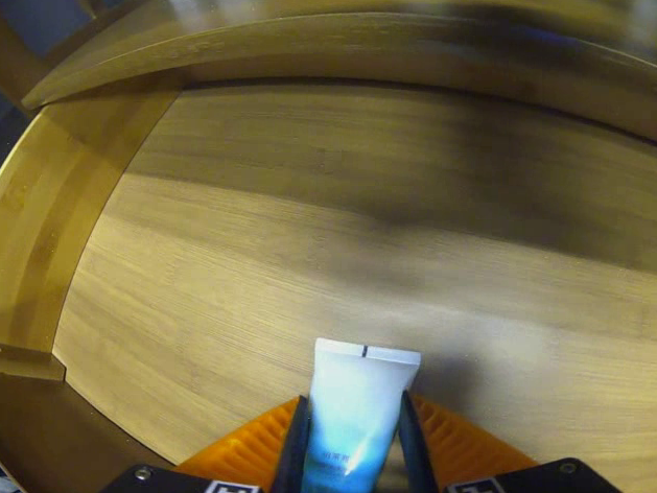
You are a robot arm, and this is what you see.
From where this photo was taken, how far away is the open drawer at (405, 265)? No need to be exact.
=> Estimated at 16 cm.
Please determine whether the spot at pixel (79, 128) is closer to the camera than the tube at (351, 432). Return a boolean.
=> False
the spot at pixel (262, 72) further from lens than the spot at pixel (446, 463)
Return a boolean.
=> True
